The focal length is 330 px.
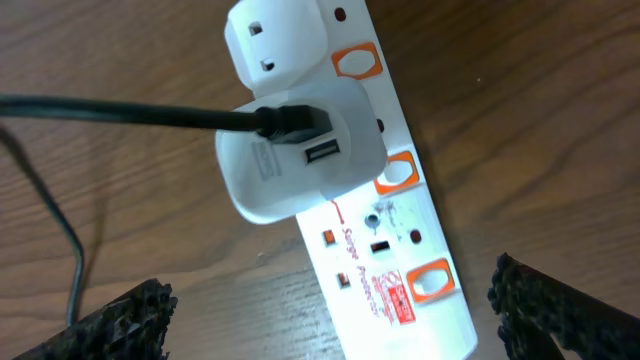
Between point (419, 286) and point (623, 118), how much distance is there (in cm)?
12.7

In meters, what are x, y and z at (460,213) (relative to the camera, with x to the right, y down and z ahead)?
(0.077, 0.019, 0.173)

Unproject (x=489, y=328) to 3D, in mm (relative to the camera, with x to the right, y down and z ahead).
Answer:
(94, 82, 175)

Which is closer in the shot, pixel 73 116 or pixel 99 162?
pixel 73 116

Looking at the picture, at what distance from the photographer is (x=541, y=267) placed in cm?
16.8

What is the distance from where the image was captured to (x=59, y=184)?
0.227 metres

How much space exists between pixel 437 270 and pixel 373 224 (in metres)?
0.038

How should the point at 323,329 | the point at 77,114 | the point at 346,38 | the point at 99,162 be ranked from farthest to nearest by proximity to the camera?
the point at 99,162
the point at 323,329
the point at 346,38
the point at 77,114

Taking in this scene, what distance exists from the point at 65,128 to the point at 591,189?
31.9 centimetres

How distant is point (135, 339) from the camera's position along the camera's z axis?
8.3 cm

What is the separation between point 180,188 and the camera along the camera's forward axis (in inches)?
8.14

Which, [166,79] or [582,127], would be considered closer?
[582,127]

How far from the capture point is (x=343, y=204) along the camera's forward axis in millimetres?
158

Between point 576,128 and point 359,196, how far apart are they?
0.113 meters

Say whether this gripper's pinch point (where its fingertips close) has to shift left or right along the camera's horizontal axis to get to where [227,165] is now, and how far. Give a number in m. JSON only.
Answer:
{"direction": "left", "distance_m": 0.037}

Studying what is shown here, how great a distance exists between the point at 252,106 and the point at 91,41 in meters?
0.157

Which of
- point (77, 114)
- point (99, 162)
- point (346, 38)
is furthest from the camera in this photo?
point (99, 162)

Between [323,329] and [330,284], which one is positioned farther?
[323,329]

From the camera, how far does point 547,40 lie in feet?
0.519

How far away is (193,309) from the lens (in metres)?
0.212

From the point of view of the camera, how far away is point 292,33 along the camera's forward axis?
153 mm

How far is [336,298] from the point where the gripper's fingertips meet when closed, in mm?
75

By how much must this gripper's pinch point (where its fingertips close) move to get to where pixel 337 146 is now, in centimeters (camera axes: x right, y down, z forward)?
(0.8, -4.7, 2.8)

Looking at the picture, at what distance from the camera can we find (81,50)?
0.214m

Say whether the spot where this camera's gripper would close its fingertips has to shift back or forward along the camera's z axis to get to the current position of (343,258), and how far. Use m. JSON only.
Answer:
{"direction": "forward", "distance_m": 0.067}

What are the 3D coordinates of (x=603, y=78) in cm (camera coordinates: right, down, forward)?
(13.8, -4.8, 15.5)

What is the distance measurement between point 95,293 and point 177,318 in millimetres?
67
